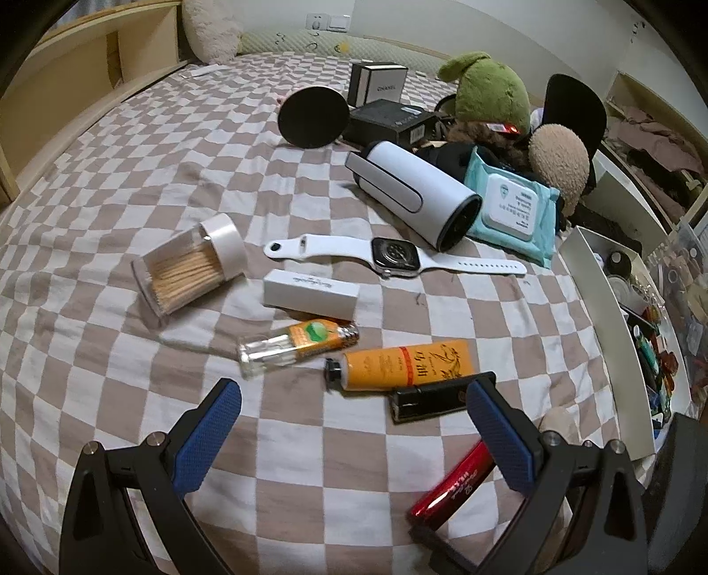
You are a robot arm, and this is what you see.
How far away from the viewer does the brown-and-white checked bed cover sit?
Around 13.0 cm.
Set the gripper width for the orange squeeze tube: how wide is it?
Around 2.7 cm.
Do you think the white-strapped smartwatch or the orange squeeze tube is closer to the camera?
The orange squeeze tube.
